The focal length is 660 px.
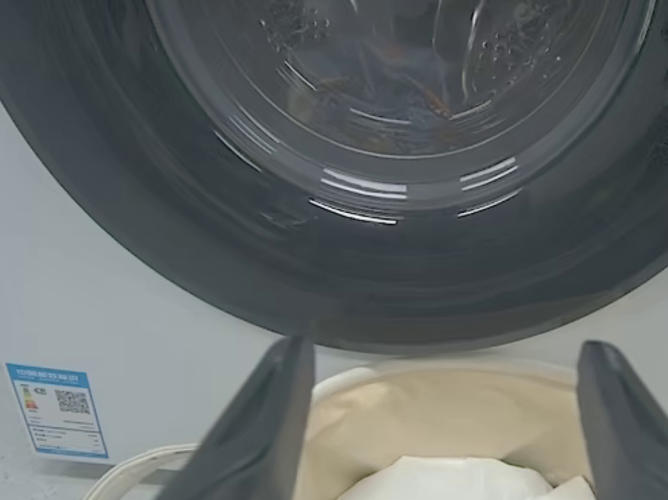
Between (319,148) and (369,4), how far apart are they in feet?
0.343

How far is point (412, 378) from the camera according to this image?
51.9 centimetres

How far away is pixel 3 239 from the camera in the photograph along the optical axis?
0.534m

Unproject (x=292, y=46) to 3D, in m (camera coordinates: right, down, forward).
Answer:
(-0.025, -0.131, 0.453)

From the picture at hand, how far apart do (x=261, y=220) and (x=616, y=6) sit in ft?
0.856

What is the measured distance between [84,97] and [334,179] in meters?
0.161

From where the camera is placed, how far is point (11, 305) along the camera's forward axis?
22.49 inches

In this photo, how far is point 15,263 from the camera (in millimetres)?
546

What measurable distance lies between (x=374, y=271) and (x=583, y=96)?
181 mm

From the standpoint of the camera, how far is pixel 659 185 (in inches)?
15.49

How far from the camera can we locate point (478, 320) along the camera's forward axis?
0.459m

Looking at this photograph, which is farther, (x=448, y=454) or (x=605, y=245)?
(x=448, y=454)

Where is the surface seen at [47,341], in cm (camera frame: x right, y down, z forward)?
(-22.8, 7.6, 58.7)

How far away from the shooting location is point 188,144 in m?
0.453

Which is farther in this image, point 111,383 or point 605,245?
point 111,383

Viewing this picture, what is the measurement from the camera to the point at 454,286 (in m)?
0.456

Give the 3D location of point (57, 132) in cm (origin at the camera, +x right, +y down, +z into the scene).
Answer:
(-16.1, -6.9, 43.6)

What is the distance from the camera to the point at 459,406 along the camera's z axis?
1.762 ft

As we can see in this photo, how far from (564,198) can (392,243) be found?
12.1 centimetres

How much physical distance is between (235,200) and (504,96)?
18.9cm

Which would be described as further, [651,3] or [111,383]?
[111,383]
